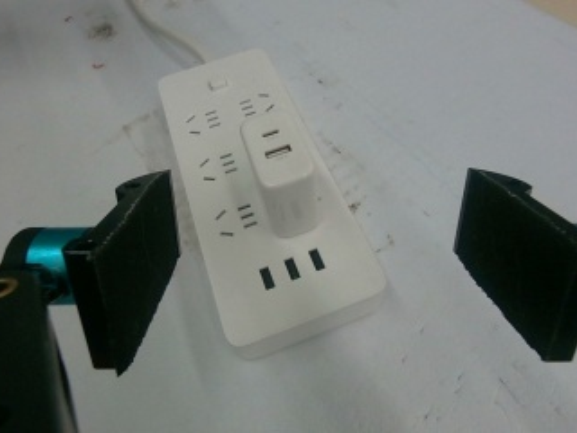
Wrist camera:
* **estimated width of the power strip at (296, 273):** 8 cm
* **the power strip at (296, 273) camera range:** 20 cm
